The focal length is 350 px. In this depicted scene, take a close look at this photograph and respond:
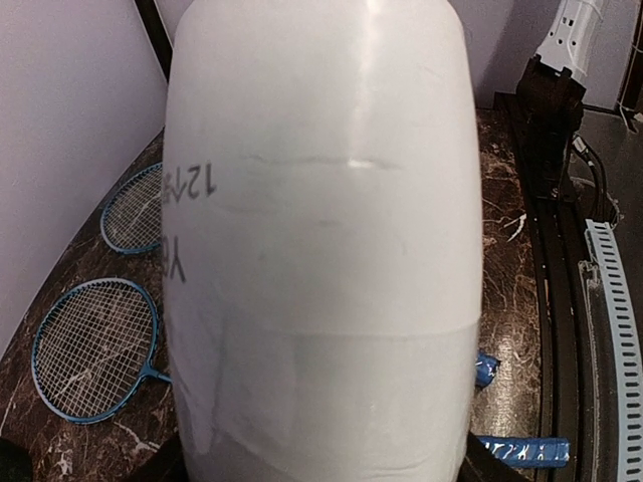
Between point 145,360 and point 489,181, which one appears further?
point 489,181

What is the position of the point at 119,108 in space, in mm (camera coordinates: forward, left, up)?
(617, 413, 284)

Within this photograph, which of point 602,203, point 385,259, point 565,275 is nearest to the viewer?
point 385,259

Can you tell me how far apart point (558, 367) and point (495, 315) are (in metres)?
0.085

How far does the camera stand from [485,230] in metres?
0.376

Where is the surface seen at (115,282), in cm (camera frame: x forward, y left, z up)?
(42.8, 27.8, -5.7)

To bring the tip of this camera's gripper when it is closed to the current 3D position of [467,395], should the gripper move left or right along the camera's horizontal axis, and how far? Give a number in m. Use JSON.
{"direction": "right", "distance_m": 0.026}

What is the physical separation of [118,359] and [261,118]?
41.0 centimetres

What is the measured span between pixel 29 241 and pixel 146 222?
9.26 inches

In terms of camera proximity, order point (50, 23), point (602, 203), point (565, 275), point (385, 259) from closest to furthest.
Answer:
point (385, 259) < point (565, 275) < point (602, 203) < point (50, 23)

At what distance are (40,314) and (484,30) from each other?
90.9 cm

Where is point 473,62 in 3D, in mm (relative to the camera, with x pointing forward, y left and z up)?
(556, -311, 348)

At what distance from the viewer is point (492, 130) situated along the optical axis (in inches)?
19.60

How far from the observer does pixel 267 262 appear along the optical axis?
44 millimetres

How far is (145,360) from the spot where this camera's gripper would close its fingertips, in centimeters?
32.3

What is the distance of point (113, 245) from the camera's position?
18.60 inches

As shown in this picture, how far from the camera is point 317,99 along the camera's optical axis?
4.3 cm

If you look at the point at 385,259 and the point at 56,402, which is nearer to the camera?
the point at 385,259

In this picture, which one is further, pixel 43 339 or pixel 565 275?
pixel 43 339

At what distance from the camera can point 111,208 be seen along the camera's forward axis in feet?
1.801

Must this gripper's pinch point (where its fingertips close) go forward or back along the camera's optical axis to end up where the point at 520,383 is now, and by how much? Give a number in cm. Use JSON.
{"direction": "forward", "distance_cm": 16.5}

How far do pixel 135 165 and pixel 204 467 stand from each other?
71.1cm

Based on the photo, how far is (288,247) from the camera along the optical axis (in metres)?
0.043

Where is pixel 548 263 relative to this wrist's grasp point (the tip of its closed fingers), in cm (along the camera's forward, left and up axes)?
(23.6, -26.4, 3.0)

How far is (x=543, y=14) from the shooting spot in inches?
17.34

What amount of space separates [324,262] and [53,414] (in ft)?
1.541

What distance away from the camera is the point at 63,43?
1.475 feet
